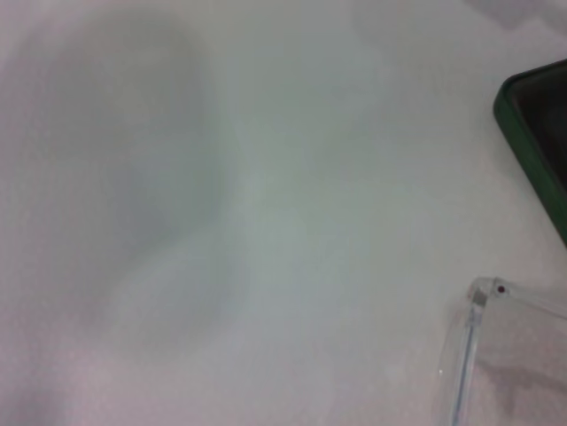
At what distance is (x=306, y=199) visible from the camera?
0.770 feet

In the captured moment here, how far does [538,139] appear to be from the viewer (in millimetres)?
226

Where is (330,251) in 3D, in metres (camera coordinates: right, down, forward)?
(0.017, 0.016, 0.225)

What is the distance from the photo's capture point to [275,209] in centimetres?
23.3

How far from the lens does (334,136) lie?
0.804ft

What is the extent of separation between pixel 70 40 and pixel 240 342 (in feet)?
0.579

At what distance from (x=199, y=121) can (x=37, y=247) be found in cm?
9.0

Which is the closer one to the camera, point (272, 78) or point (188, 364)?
point (188, 364)

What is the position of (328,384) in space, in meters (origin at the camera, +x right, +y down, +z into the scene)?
(0.015, 0.065, 0.206)

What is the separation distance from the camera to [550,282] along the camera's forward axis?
0.712 feet

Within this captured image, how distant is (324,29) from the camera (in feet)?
0.874

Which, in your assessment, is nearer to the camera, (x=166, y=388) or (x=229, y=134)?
(x=166, y=388)

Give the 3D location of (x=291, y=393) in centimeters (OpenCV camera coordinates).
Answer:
(0.1, 6.8, 20.6)

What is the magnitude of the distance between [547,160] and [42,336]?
21.7 cm

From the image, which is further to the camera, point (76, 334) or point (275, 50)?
point (275, 50)

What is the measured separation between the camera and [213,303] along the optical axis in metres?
0.219

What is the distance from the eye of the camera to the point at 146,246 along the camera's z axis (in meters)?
0.230

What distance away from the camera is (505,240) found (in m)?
0.223

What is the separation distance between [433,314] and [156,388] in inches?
4.42

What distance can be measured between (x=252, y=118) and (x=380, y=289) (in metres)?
0.099

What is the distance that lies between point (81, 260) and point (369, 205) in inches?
4.92
